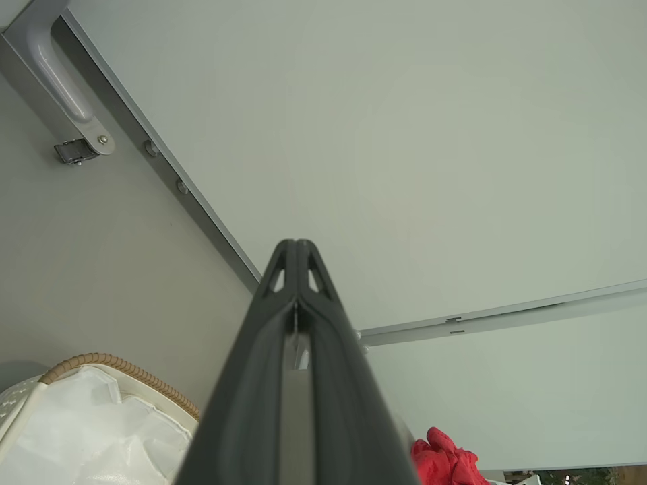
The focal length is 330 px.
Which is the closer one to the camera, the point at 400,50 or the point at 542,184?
the point at 400,50

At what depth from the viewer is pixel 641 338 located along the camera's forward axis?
0.848m

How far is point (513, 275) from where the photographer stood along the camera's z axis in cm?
76.4

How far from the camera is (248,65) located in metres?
0.509

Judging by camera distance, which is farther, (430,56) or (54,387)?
(430,56)

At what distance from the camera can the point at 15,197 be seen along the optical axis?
40.4 cm

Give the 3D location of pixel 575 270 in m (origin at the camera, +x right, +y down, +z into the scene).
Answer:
(0.532, 0.059, 0.737)

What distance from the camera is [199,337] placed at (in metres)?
0.677

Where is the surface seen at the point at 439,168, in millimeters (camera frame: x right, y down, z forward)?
(207, -134, 608)

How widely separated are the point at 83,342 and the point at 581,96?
829mm

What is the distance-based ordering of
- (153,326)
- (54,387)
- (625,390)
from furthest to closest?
(625,390) > (153,326) > (54,387)

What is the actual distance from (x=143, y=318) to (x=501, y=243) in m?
0.714

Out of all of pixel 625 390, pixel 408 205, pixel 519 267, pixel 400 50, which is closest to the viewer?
pixel 400 50

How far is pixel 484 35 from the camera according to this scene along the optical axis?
466 millimetres

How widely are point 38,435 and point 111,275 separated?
0.257m

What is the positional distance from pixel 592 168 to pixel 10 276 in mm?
906

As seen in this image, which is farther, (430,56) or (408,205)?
(408,205)

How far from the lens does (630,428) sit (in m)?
1.118

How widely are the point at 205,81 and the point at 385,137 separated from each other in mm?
325

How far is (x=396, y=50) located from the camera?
48.7 centimetres

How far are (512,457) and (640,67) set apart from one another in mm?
1406

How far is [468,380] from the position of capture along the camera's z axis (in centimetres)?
102.5

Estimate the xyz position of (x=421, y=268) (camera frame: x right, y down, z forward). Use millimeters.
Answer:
(220, 58, 769)
